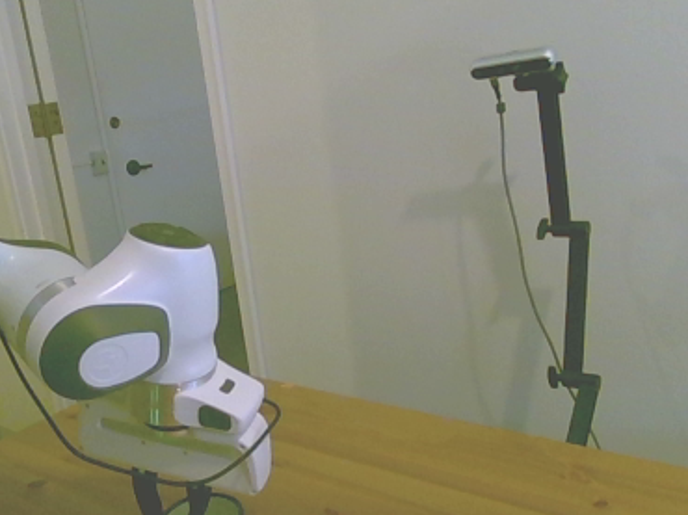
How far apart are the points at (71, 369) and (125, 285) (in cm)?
7.9
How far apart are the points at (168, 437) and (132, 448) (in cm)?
4.3
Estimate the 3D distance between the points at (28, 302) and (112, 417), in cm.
17.4
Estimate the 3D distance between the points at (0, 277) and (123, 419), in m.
0.184
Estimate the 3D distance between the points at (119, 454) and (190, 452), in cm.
8.0
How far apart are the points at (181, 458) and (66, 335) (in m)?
0.209
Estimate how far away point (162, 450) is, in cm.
72.2
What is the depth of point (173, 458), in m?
0.721
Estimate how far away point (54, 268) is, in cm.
63.3
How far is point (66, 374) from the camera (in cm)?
57.9
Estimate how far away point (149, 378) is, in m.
0.665
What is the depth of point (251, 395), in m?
0.691
